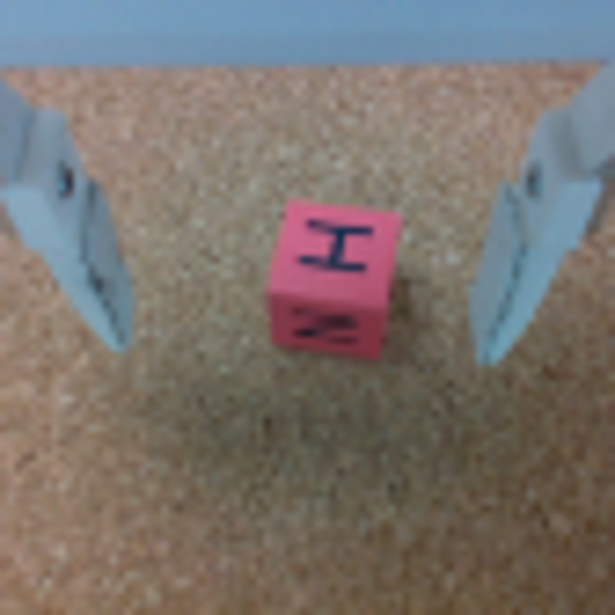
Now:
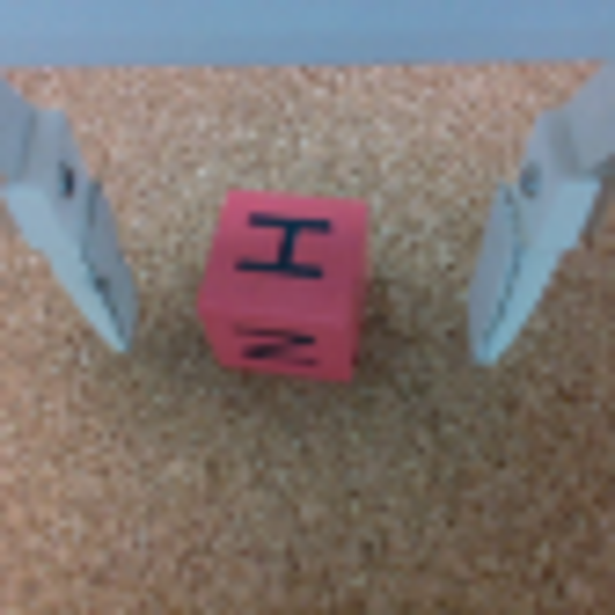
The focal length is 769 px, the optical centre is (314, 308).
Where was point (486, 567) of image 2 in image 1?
[486, 503]
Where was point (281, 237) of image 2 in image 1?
[333, 240]
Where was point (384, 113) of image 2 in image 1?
[406, 139]
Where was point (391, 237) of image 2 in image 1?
[411, 244]
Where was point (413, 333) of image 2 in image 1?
[430, 320]
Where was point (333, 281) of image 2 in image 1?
[374, 276]
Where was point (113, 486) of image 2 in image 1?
[188, 436]
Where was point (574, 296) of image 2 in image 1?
[560, 296]
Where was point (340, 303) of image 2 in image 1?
[380, 294]
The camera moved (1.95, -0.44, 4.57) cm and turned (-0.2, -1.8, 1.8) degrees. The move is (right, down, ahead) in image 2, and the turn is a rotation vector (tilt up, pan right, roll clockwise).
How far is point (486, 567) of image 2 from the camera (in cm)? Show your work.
Same point in image 1: (486, 503)
Lens distortion: small
Without the rotation = (486, 503) rotated by (0.2, 1.8, -1.8) degrees = (517, 496)
Disparity in y = 496 − 567 = -71 px
Pixels from centre = 496 − 308 = 188 px
Depth = (focal length × move down − pixels from centre × move ahead) / disparity = (769 × (-0.44) − 188 × 4.57) / (-71) = (-338.36 − 859.16) / (-71) = -1197.52 / (-71) = 16.9 cm
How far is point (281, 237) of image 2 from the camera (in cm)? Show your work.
Same point in image 1: (333, 240)
Lens distortion: small
Without the rotation = (333, 240) rotated by (0.2, 1.8, -1.8) degrees = (355, 236)
Disparity in x = 355 − 281 = 74 px
Pixels from centre = 355 − 314 = 41 px
Depth = (focal length × move right − pixels from centre × move ahead) / disparity = (769 × 1.95 − 41 × 4.57) / 74 = (1499.55 − 187.37) / 74 = 1312.18 / 74 = 17.7 cm
